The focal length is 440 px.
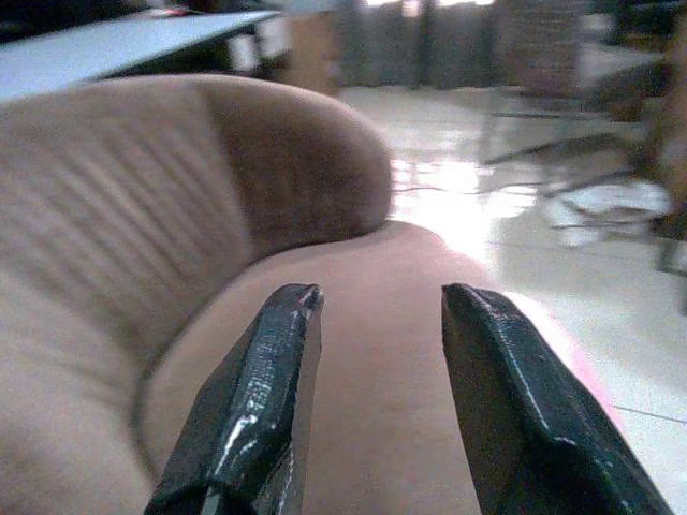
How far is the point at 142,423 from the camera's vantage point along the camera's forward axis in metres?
0.536

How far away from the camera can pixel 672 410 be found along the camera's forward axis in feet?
2.724

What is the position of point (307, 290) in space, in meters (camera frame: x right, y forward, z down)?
(-0.008, 0.090, 0.007)

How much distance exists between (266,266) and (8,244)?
385 mm

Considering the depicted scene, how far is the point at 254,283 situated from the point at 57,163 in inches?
12.83

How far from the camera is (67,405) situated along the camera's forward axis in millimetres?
392

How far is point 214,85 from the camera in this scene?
737 mm

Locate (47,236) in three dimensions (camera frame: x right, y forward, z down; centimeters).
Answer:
(-34.7, 50.5, -2.3)

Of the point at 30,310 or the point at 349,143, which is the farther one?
the point at 349,143

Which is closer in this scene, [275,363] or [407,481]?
[275,363]

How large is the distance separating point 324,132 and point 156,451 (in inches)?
21.87

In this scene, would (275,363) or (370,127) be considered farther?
(370,127)

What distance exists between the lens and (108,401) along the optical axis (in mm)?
476

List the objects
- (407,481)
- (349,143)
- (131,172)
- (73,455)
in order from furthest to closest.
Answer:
1. (349,143)
2. (131,172)
3. (407,481)
4. (73,455)

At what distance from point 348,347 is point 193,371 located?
21.2 centimetres

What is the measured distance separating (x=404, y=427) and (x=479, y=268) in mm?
341

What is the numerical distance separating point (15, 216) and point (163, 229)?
0.183m

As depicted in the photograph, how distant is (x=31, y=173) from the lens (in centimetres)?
51.9

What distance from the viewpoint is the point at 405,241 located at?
807mm

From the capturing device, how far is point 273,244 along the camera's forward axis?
0.804m

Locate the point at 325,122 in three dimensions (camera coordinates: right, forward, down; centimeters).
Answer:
(-3.8, 78.1, -23.9)

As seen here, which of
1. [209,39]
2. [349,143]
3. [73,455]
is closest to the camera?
[73,455]

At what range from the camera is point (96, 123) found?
1.973ft
